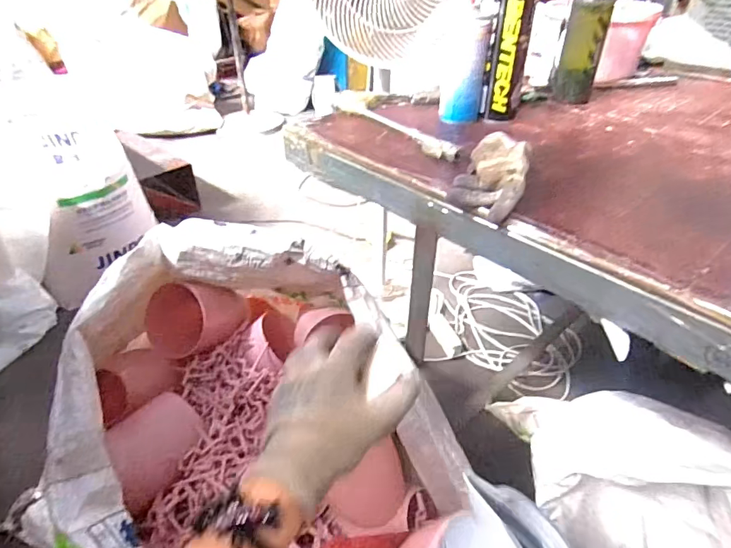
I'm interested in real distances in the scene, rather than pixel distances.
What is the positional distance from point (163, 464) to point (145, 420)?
0.073 metres

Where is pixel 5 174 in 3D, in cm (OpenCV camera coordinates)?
(-92.3, -25.5, 117.2)

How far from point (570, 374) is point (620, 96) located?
2.310ft

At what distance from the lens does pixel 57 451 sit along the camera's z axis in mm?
604

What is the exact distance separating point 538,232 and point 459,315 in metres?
0.963

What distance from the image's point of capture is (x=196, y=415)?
2.471 feet

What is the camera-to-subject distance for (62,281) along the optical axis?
1.393 m

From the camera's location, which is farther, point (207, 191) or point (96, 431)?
point (207, 191)

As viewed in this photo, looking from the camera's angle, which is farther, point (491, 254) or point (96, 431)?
point (96, 431)

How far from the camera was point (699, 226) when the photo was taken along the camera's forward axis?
1.603 ft

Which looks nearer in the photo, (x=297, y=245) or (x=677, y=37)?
(x=297, y=245)

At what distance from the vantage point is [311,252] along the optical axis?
0.730 m

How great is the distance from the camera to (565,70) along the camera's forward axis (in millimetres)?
836

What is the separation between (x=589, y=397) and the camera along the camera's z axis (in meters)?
0.860

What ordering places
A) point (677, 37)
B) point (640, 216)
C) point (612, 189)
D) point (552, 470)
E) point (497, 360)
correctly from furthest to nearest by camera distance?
point (677, 37) → point (497, 360) → point (552, 470) → point (612, 189) → point (640, 216)

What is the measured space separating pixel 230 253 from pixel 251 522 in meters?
0.578

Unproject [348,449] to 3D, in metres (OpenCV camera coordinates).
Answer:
(-0.012, 0.125, 0.324)

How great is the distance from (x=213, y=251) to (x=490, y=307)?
0.922 metres

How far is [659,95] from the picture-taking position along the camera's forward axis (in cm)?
90.1

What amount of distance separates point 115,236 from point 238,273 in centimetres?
83.5

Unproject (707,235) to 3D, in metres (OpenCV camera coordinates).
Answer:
(0.353, -0.040, 0.471)

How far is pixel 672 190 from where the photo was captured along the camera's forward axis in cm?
56.0

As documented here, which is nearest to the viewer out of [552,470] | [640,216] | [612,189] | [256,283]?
[640,216]
